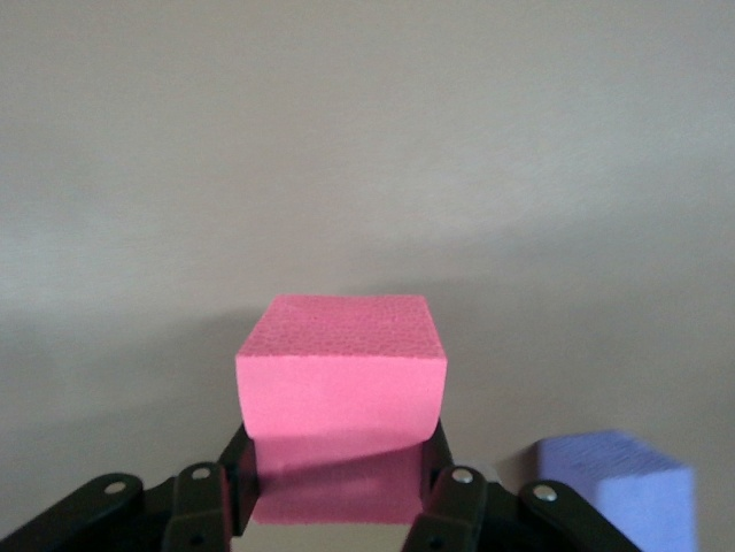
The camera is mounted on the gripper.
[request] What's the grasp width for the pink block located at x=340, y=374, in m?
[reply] 0.057 metres
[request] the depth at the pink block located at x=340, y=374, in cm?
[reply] 12.3 centimetres
